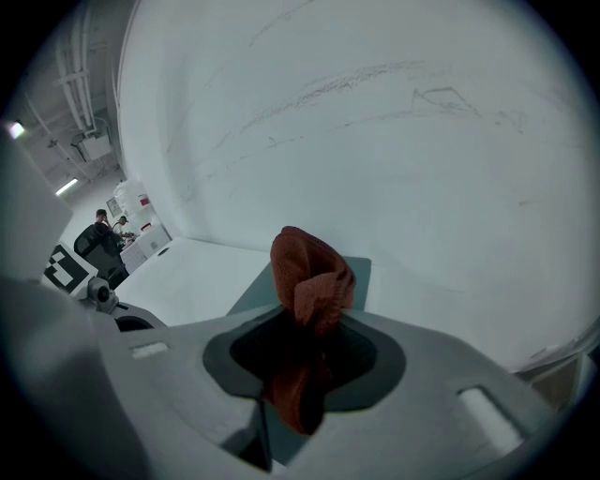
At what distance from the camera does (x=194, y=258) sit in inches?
14.16

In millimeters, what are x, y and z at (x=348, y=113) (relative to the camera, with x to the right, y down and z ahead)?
(44, -113, 101)

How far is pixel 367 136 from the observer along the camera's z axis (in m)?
0.105

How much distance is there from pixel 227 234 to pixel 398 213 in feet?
1.164

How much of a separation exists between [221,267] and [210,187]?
6.94 inches

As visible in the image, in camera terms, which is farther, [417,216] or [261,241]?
[261,241]

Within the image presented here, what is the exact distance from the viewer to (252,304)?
164 mm

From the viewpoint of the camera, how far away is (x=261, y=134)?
15.2cm

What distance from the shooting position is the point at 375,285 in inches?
6.23

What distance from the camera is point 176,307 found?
20.2 centimetres

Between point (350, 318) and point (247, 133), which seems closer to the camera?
point (350, 318)

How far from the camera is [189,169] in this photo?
0.275m

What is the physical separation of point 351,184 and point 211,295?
271 millimetres

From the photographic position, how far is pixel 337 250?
19.4cm

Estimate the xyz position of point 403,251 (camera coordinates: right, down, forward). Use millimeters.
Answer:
(123, 17, 146)

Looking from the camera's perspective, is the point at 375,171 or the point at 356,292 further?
the point at 356,292

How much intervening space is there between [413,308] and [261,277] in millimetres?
216

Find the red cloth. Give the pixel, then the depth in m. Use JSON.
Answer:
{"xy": [308, 273], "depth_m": 0.110}
